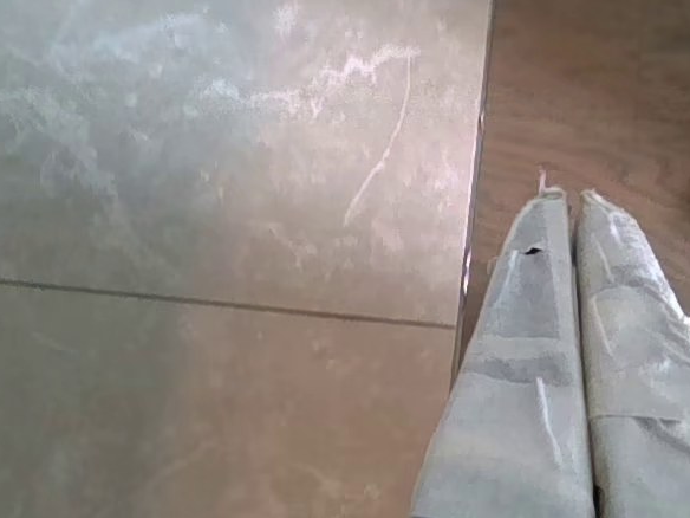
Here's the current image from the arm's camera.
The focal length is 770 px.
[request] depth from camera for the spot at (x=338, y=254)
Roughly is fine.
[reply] ~24 inches
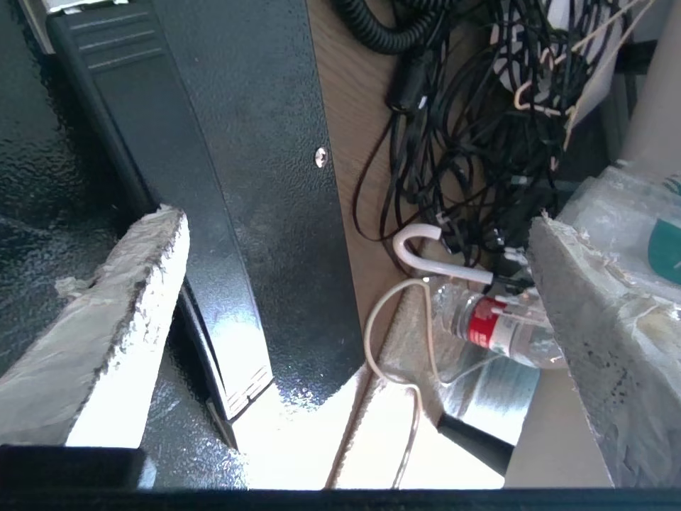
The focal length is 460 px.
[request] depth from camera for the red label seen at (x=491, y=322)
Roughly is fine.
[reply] ~22 inches
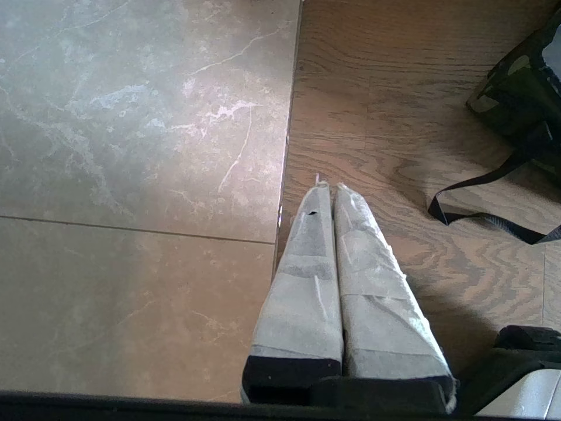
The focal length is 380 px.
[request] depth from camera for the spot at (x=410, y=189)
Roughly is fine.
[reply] ~23 inches
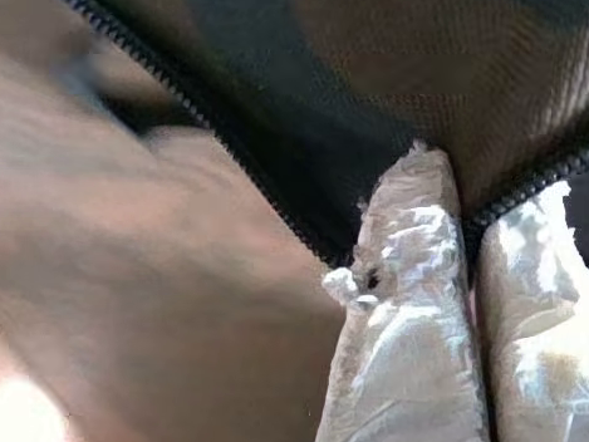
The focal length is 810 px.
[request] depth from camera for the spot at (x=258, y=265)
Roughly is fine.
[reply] ~17 inches
